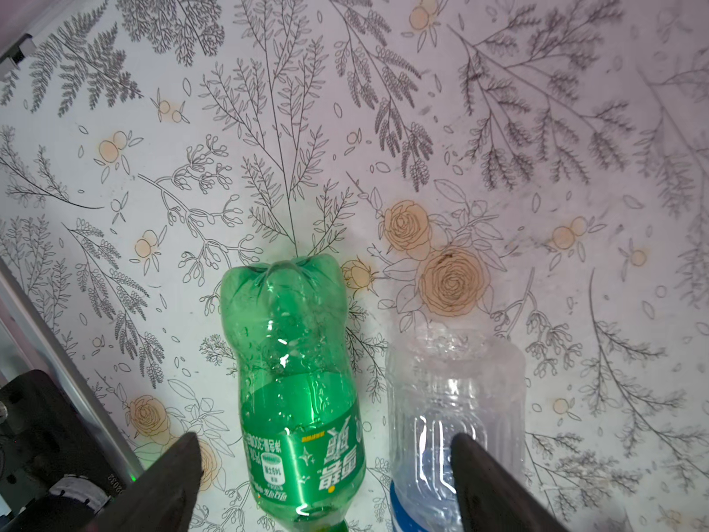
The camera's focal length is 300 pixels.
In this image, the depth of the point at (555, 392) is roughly 18.8 centimeters.
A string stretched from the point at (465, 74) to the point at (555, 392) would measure 18.1 centimeters.
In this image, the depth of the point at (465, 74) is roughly 17.4 centimeters.
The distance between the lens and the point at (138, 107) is 17.1 centimeters.
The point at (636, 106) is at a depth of 17.7 centimeters.
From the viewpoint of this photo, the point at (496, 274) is 18.2 centimeters away.
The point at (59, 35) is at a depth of 16.7 centimeters.
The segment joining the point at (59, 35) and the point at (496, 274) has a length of 29.1 centimeters.
